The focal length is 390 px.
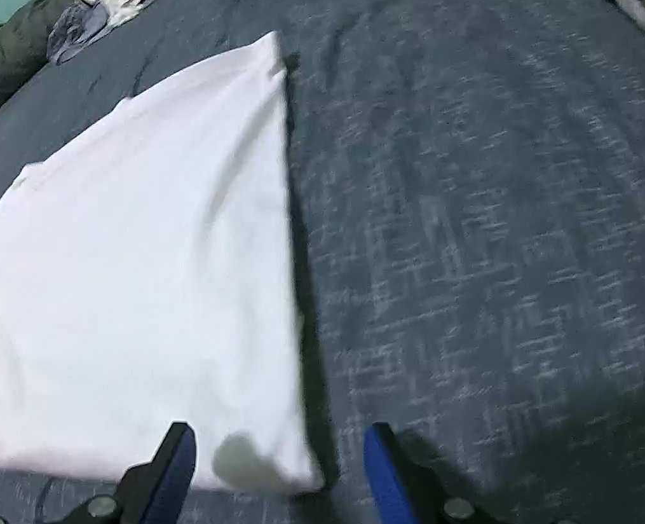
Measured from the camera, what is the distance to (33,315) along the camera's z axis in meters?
0.240

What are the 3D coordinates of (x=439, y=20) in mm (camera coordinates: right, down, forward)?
(100, -205, 271)

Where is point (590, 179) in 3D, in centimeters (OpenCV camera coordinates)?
(13.4, -4.7, 16.0)

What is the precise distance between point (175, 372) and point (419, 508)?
0.433 feet

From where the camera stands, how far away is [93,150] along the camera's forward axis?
305mm

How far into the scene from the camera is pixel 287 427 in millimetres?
130

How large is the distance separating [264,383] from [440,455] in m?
0.072

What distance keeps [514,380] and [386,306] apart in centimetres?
6.0

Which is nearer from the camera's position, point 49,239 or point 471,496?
point 471,496

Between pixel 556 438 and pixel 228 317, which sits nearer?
pixel 556 438

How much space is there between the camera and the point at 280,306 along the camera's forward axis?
16.4cm

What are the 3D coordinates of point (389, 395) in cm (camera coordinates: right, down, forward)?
(2.6, 4.9, 13.9)

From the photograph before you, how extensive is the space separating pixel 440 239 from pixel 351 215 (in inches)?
1.84

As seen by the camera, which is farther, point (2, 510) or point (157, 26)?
point (157, 26)

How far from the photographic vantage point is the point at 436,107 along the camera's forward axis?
0.219 m

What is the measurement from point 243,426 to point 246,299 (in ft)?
0.193

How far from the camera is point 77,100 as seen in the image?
453mm

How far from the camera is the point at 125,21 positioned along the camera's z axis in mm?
596

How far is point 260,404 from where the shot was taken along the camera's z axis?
140 mm

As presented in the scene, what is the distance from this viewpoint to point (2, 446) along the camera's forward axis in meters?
0.185

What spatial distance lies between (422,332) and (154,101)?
30.0cm

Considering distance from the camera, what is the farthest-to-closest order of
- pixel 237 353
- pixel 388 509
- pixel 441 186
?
pixel 441 186
pixel 237 353
pixel 388 509

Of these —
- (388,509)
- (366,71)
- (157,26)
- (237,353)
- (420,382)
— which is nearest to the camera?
(388,509)
